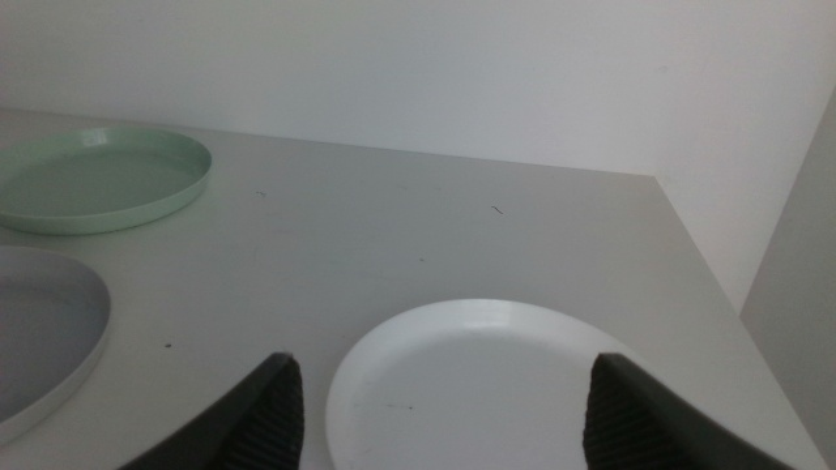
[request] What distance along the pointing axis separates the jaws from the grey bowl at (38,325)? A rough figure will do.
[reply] 222 millimetres
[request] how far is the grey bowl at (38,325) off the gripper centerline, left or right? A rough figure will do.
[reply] 242 millimetres left
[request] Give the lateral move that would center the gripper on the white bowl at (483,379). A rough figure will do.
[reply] 32 millimetres right
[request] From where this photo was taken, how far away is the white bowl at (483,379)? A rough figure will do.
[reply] 354 millimetres
